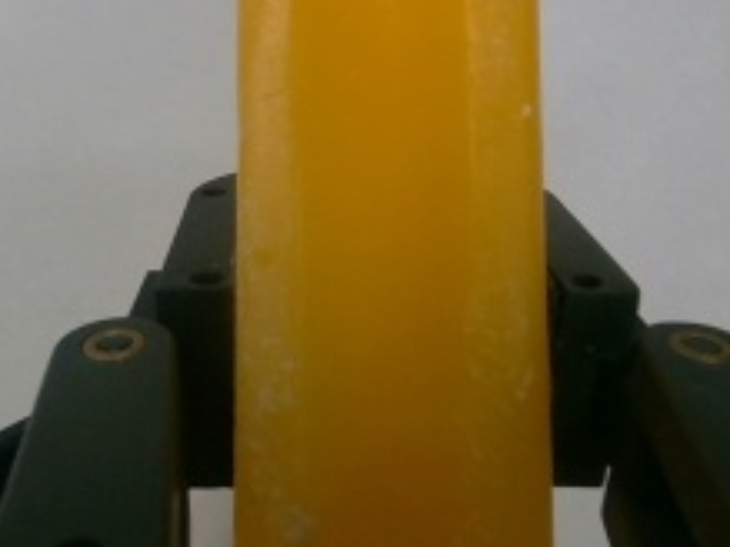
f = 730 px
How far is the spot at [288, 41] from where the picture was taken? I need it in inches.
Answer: 2.7 inches.
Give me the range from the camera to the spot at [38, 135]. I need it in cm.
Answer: 17.1 centimetres.
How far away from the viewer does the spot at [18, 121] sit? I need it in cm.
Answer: 17.1 centimetres.
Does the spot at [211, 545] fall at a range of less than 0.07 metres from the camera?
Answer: No.
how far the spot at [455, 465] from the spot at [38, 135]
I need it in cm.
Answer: 14.3 centimetres.
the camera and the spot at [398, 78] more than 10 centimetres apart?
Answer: No.
